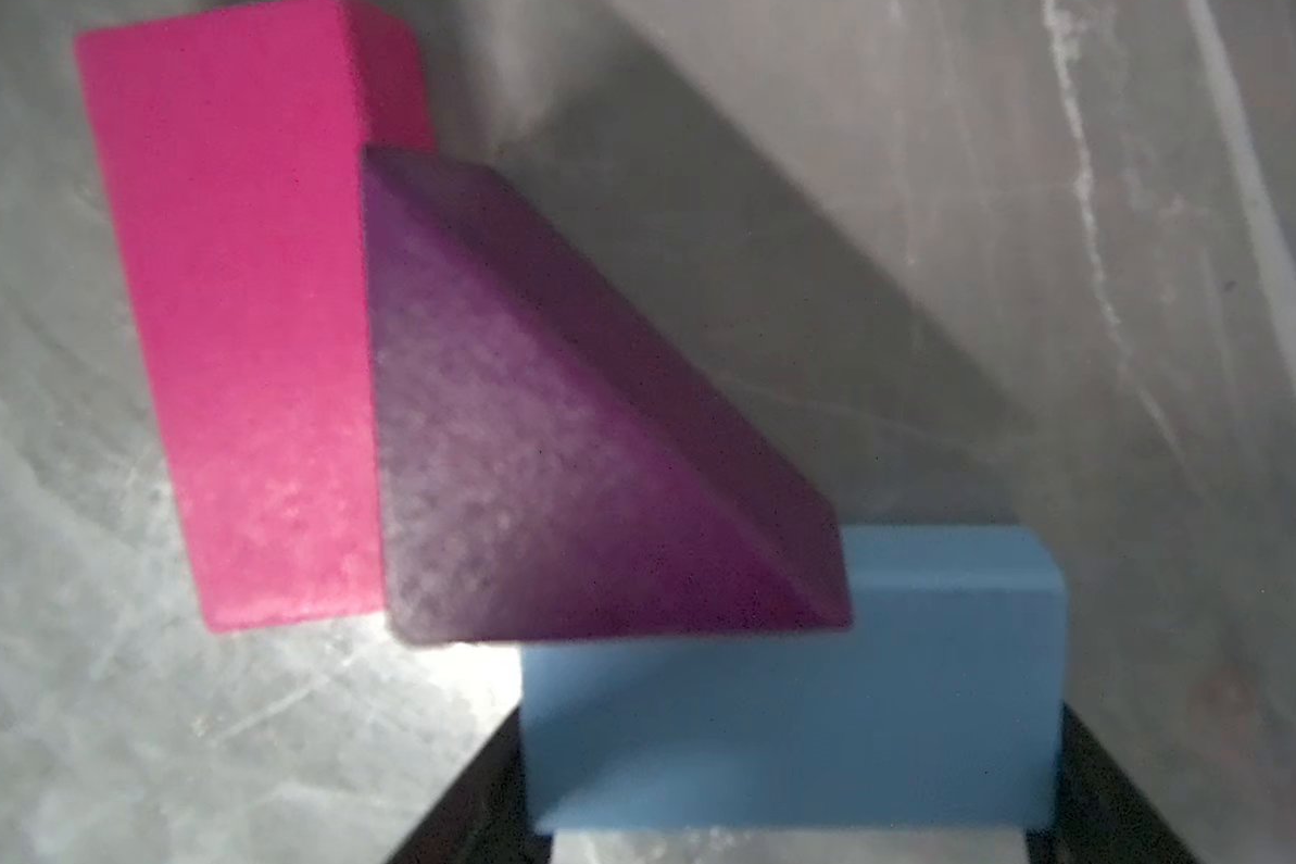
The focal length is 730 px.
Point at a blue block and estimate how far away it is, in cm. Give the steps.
Location: (897, 718)
Edges: (523, 681), (1062, 676)
Size in the image = sqrt((1062 - 523)**2 + (681 - 676)**2) = 539 px
True size ~ 5.8 cm
Depth = focal length * true size / size in the image = 730 * 5.8 / 539 = 7.9 cm
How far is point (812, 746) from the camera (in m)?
0.079
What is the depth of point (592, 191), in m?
0.088
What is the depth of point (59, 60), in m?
0.086
